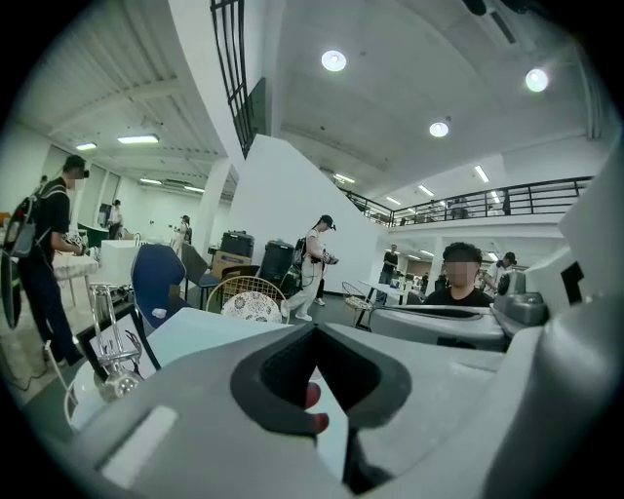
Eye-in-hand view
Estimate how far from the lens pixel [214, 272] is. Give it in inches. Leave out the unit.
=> 80.8
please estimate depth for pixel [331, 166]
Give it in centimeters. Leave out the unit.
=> 669.1
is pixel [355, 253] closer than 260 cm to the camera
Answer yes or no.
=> no
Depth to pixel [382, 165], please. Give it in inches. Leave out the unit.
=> 226.4
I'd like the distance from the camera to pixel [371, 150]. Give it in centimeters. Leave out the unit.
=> 511.5
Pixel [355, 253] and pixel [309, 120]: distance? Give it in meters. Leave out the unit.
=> 5.066
